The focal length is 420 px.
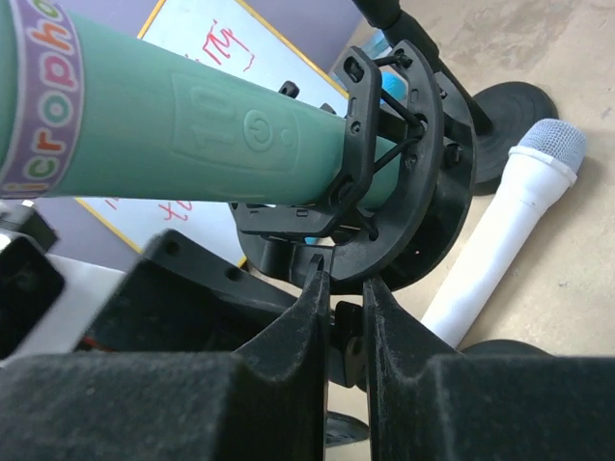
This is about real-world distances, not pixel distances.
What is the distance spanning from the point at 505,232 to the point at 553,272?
4.3cm

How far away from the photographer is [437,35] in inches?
19.46

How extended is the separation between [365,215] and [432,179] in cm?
2.7

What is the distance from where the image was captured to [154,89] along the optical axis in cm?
11.2

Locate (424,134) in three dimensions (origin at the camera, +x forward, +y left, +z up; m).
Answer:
(0.148, -0.042, 0.035)

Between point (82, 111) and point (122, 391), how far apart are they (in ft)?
0.284

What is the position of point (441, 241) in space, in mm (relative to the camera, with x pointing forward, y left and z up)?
(153, -51, -4)

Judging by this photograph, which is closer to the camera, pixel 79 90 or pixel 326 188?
pixel 79 90

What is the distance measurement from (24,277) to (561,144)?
0.998ft

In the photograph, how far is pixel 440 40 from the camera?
0.486 metres

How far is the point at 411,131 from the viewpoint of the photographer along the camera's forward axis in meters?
0.151

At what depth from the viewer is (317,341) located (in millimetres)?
88

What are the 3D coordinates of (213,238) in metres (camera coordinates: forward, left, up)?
(0.572, 0.122, -0.011)

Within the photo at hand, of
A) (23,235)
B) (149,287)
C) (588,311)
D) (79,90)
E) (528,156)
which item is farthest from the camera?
(528,156)

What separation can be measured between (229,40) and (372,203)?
43.7 cm

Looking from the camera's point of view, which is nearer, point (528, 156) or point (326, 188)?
point (326, 188)

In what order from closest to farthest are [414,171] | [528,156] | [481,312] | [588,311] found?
[414,171]
[588,311]
[528,156]
[481,312]

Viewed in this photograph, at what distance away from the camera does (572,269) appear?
26.3 centimetres

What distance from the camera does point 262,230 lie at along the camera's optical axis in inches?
6.44

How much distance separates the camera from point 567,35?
345 millimetres

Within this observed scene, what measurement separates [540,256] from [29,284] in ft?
0.975

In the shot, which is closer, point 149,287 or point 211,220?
point 149,287

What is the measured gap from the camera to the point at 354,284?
0.151 meters
